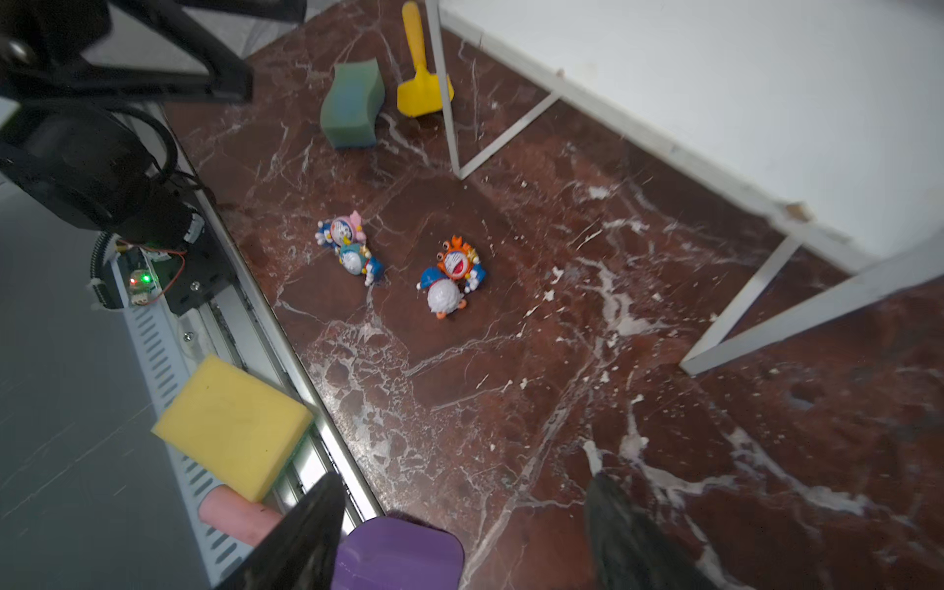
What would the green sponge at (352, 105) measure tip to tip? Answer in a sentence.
That's around 11.3 centimetres.

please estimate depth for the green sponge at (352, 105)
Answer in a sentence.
It's about 40.2 centimetres away.

